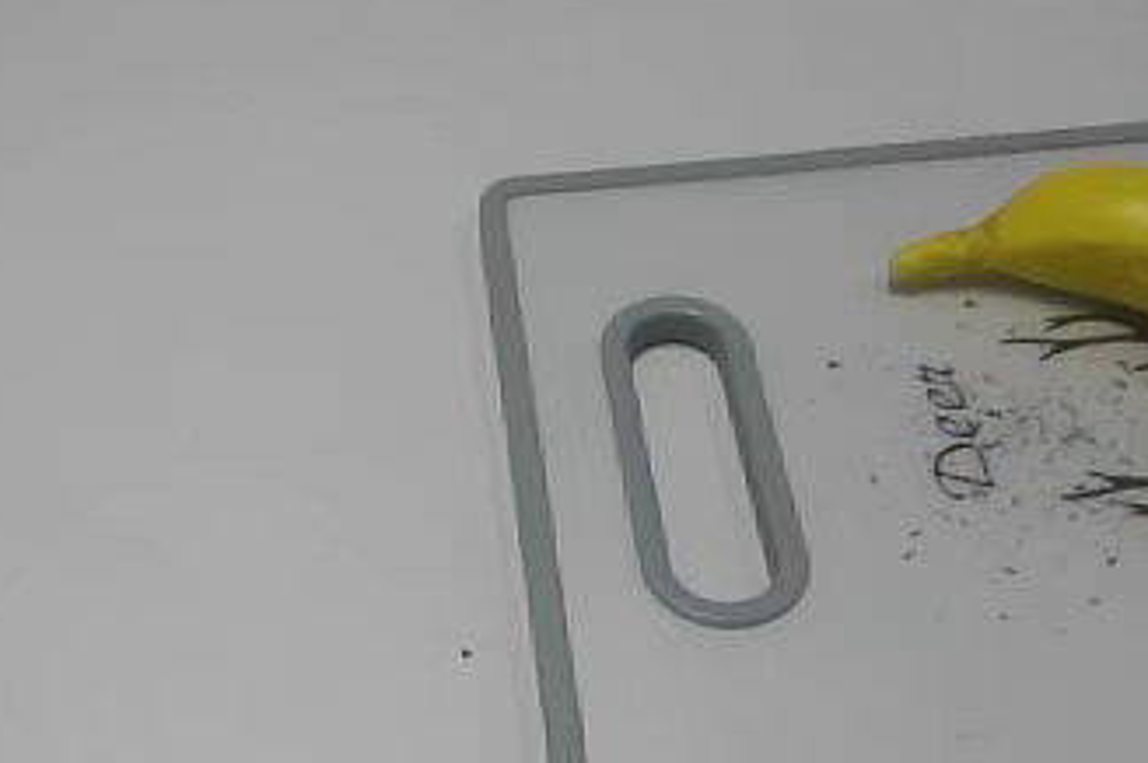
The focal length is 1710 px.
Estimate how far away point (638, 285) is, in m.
0.48
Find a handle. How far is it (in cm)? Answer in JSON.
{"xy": [694, 323], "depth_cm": 46.9}
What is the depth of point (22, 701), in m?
0.41
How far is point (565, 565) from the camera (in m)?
0.42
